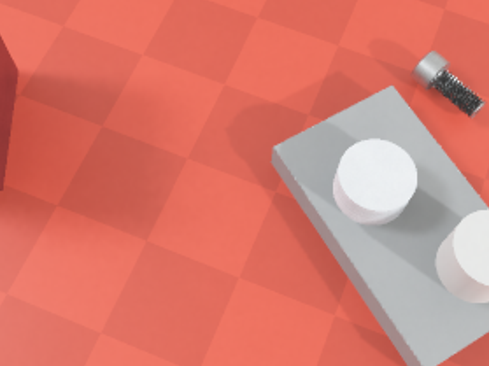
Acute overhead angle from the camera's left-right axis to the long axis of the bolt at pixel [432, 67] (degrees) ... 47°
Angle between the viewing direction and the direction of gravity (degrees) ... 25°
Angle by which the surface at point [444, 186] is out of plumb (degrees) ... 90°
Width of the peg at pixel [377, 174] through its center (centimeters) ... 3.6 cm
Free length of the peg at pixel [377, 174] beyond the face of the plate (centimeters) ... 1.8 cm
